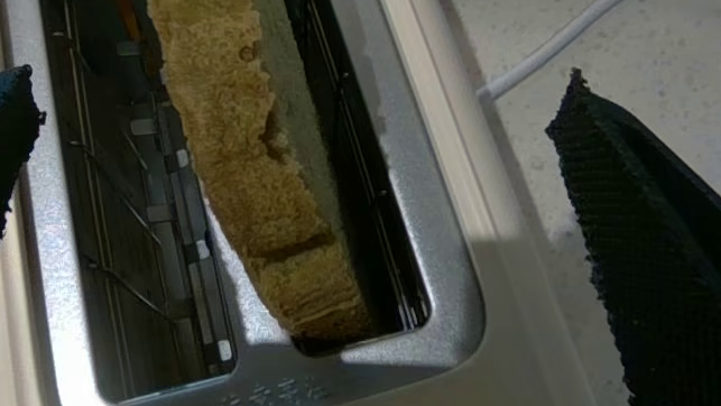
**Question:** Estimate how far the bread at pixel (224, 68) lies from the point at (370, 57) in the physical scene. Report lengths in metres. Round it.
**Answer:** approx. 0.06 m

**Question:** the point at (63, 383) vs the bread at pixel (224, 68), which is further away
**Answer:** the point at (63, 383)

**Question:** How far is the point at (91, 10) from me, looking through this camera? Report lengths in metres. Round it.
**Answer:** approx. 0.16 m

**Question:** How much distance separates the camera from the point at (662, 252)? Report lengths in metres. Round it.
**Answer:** approx. 0.10 m

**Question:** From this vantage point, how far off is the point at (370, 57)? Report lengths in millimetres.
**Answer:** approx. 152 mm

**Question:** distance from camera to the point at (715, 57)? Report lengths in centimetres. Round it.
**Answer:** approx. 38 cm

